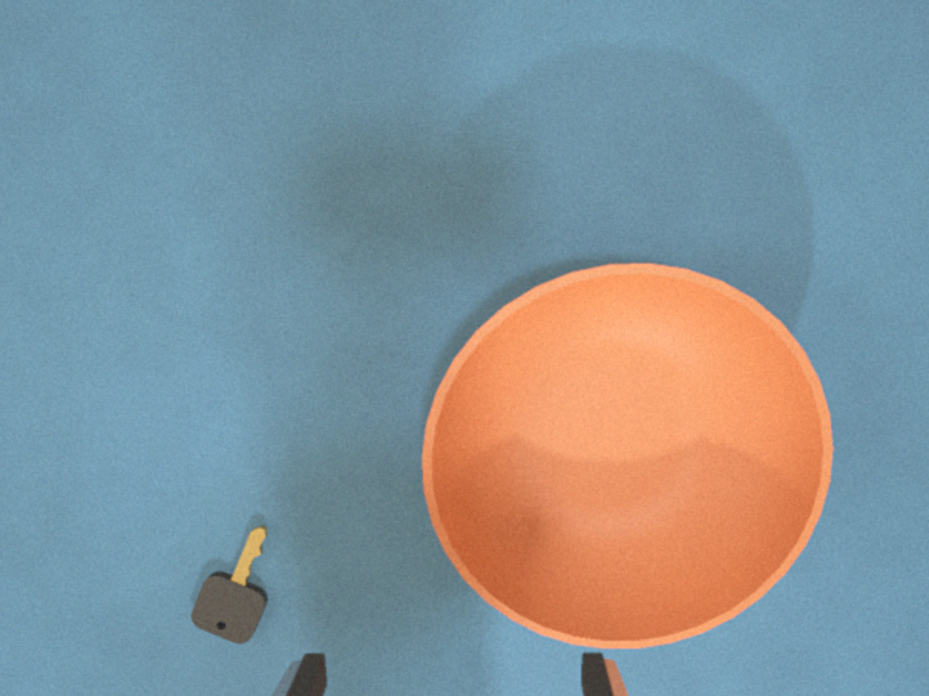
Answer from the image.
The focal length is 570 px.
### Say whether the key at x=233, y=597 is left of the gripper.
(a) No
(b) Yes
(b) Yes

### Say whether the bowl at x=627, y=456 is left of the gripper.
(a) Yes
(b) No
(b) No

### Say whether point x=36, y=74 is left of the gripper.
(a) Yes
(b) No
(a) Yes

### Say whether point x=364, y=34 is left of the gripper.
(a) No
(b) Yes
(b) Yes

### Say whether point x=131, y=664 is left of the gripper.
(a) No
(b) Yes
(b) Yes

### Does the robot need to move its hand up or down, as its camera sees things, to point at the bowl at x=627, y=456?
(a) up
(b) down
(a) up

### Determine if the end effector, advanced 2 inches along its pointing direction, would still be short of the bowl at x=627, y=456.
(a) Yes
(b) No
(a) Yes

